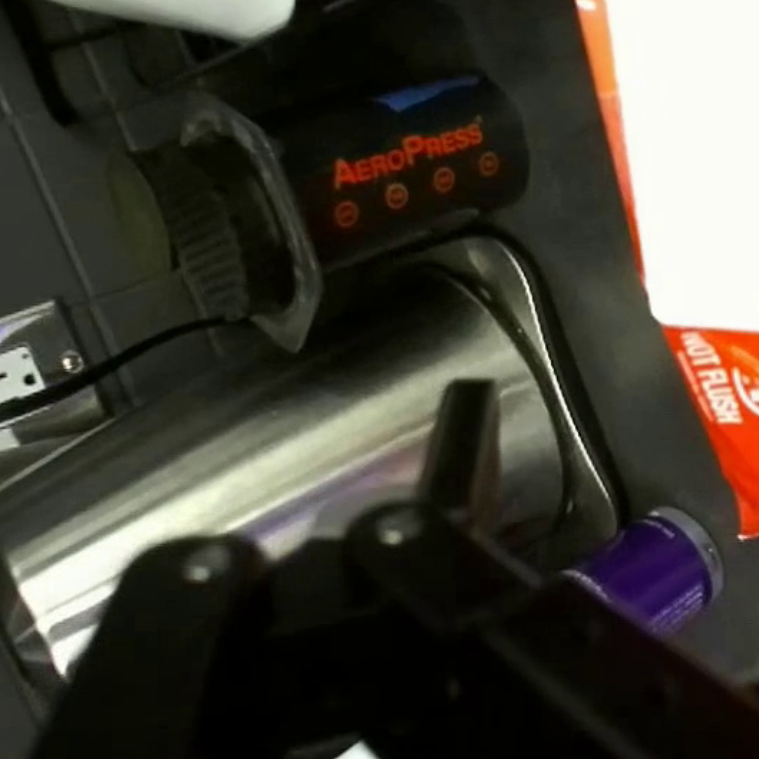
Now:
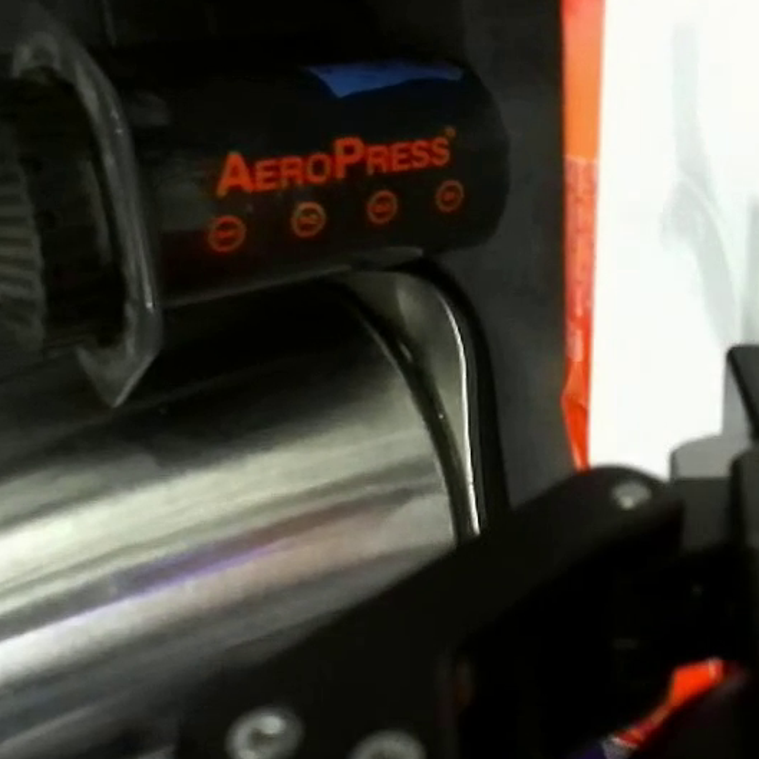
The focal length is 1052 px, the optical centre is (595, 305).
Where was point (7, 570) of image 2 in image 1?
[251, 481]
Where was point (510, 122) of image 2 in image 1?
[519, 103]
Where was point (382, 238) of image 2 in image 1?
[449, 204]
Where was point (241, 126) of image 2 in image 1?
[340, 143]
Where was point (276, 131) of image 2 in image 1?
[361, 142]
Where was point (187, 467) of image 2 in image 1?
[356, 394]
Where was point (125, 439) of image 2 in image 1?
[307, 383]
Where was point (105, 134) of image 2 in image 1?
[261, 159]
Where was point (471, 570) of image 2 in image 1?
on the gripper
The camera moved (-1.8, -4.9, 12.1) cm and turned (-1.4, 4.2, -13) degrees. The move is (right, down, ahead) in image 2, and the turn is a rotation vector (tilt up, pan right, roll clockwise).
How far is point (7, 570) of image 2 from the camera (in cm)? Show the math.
Same point in image 1: (251, 481)
Lens distortion: small
With the camera's turn undone = (251, 481) rotated by (1.4, -4.2, 13) degrees = (136, 367)
Disparity in y = 367 − 570 = -203 px
Pixels from centre = 367 − 305 = 62 px
Depth = (focal length × move down − pixels from centre × move ahead) / disparity = (1052 × (-4.9) − 62 × 12.1) / (-203) = (-5154.8 − 750.2) / (-203) = -5905 / (-203) = 29.1 cm
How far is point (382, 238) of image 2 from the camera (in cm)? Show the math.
Same point in image 1: (449, 204)
Lens distortion: small
With the camera's turn undone = (449, 204) rotated by (1.4, -4.2, 13) degrees = (400, 137)
Disparity in y = 137 − 238 = -101 px
Pixels from centre = 137 − 305 = -168 px
Depth = (focal length × move down − pixels from centre × move ahead) / disparity = (1052 × (-4.9) − (-168) × 12.1) / (-101) = (-5154.8 − (-2032.8)) / (-101) = -3122 / (-101) = 30.9 cm
